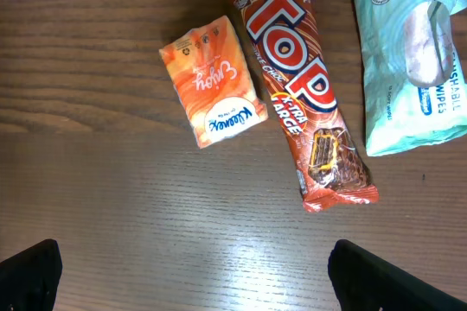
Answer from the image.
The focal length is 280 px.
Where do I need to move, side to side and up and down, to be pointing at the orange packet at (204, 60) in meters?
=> 0.007 right and 0.047 up
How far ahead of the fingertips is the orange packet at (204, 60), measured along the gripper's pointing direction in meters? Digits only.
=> 0.121
